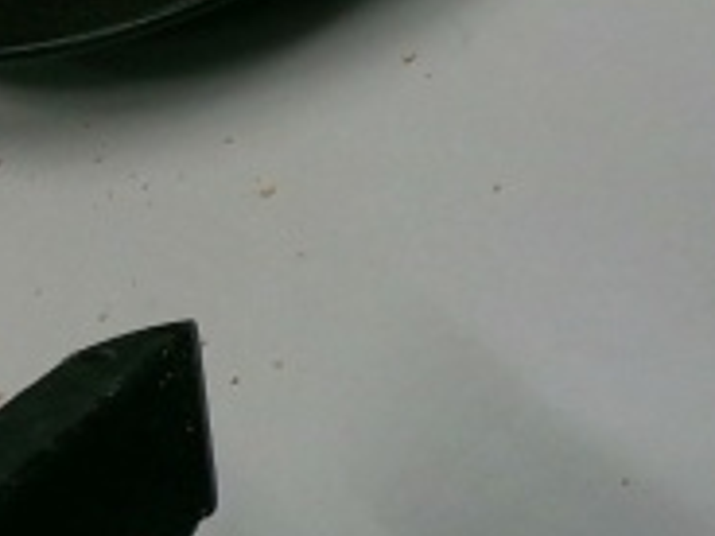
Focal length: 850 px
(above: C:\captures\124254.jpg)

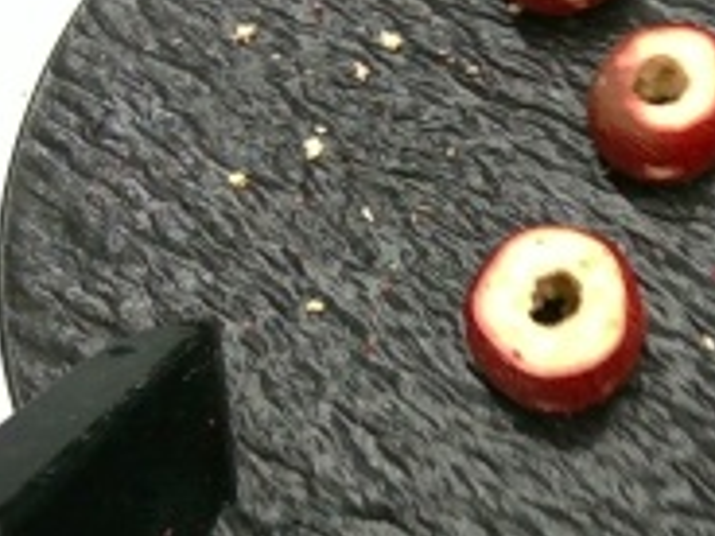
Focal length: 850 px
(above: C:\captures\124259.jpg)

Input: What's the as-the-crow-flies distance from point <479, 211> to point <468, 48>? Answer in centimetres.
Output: 3.9 cm
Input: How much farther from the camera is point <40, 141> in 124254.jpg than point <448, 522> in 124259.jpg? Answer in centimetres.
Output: 5.8 cm
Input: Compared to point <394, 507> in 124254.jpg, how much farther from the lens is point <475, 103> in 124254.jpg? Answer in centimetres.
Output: 4.0 cm
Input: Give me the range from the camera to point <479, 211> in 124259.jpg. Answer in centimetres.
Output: 16.7 cm
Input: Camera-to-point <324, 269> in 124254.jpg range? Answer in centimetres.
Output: 15.0 cm
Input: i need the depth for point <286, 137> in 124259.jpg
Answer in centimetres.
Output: 18.5 cm
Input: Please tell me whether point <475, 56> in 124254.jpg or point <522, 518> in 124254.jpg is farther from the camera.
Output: point <475, 56> in 124254.jpg
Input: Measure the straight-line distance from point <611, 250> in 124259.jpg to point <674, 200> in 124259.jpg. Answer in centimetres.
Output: 2.8 cm
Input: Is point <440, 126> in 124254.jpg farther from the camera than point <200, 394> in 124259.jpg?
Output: yes
